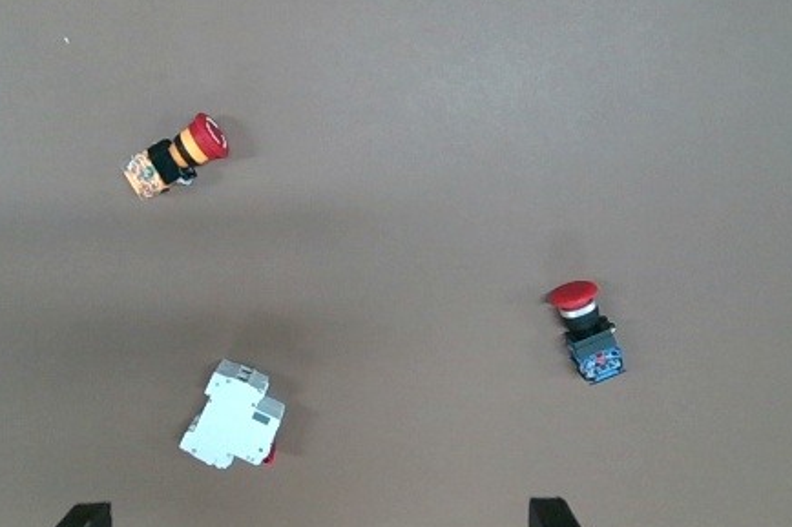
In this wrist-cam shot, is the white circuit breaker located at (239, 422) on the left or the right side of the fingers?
Should be left.
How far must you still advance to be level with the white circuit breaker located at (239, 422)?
Approx. 392 millimeters.
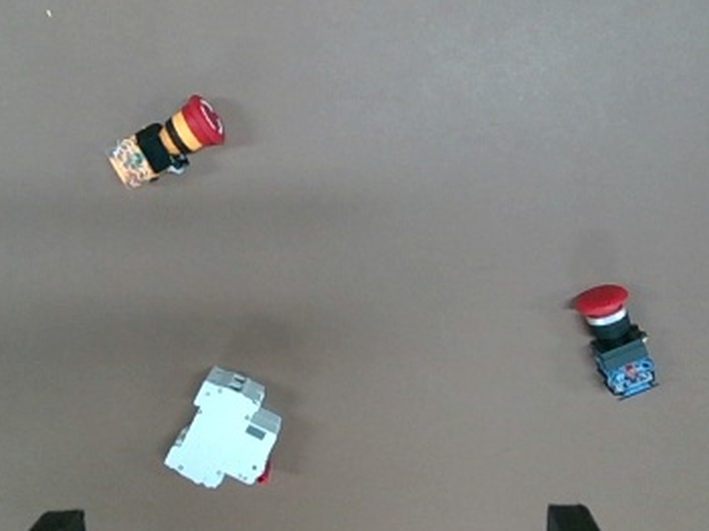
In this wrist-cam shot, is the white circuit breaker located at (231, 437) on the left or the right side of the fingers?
Should be left.
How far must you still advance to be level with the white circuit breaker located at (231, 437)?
Approx. 391 millimeters.
